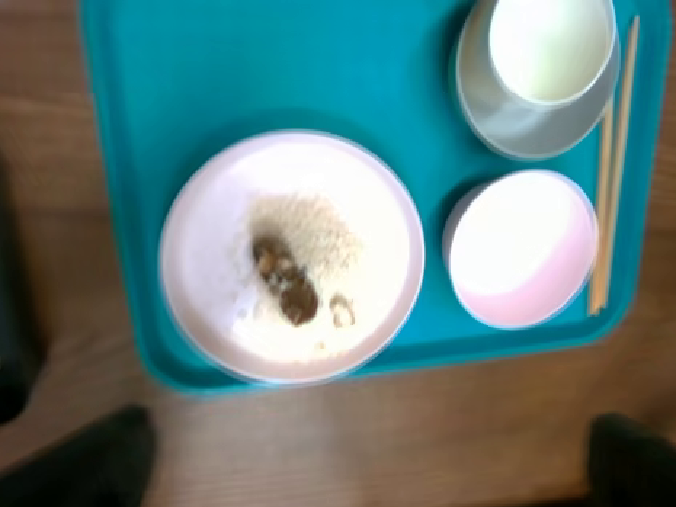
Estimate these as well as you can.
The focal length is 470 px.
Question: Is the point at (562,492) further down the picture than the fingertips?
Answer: Yes.

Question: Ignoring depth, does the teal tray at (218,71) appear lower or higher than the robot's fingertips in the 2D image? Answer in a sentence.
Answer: The teal tray at (218,71) is higher in the 2D image.

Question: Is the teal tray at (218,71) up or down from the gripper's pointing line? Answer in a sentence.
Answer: To aim directly at the teal tray at (218,71), the end effector must shift, in its own frame, up.

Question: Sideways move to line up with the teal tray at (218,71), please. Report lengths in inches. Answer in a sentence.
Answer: In the left-right direction, the teal tray at (218,71) is displaced from the claw by 4.0 inches to the left.

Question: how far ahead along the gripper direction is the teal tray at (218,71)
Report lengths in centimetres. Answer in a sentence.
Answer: The teal tray at (218,71) lies ahead of the gripper tips, along the gripper axis, by 26.2 centimetres.

